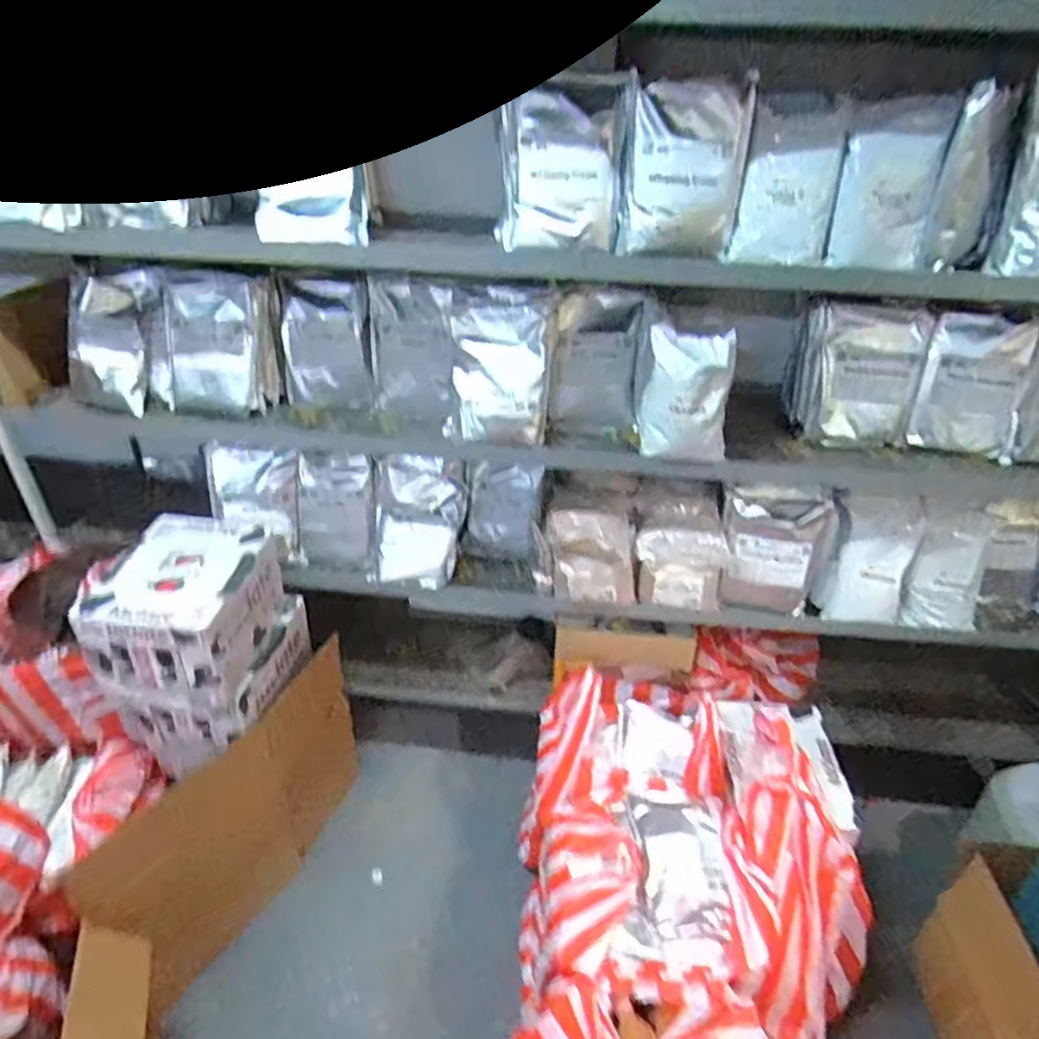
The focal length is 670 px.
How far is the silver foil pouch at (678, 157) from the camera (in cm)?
110.0
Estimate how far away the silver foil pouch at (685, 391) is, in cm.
121.0
